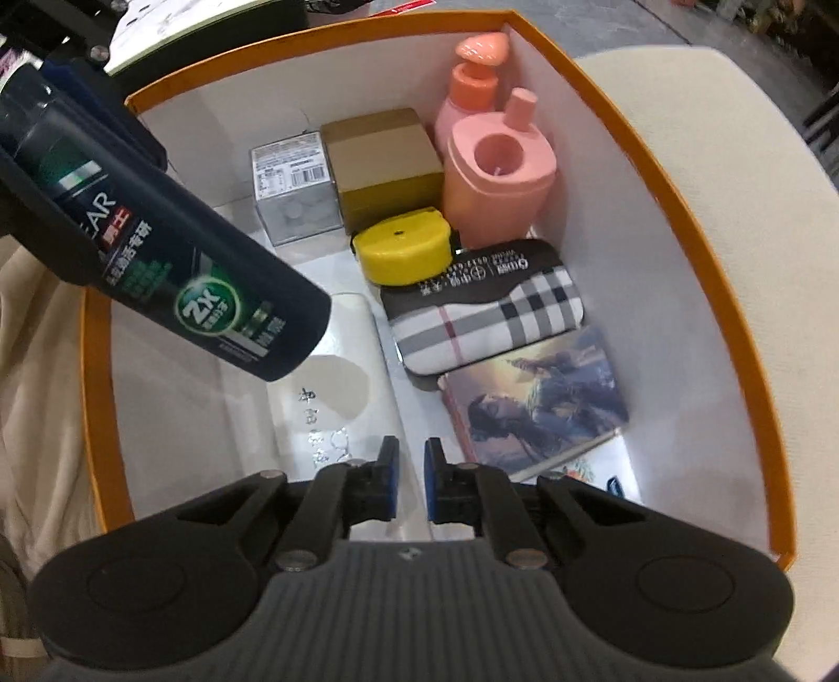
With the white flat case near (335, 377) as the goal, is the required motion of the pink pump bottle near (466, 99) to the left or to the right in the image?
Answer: left
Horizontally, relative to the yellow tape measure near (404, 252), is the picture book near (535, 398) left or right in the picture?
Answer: right
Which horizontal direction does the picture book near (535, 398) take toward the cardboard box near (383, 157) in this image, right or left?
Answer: left
